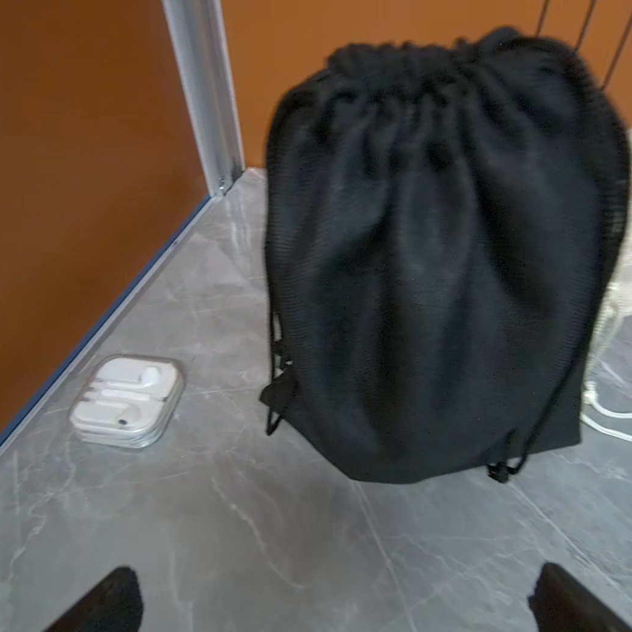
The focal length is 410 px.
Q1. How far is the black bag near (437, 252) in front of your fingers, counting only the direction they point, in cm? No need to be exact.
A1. Around 6 cm

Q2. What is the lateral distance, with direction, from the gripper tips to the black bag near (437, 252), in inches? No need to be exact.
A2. Right 1 in

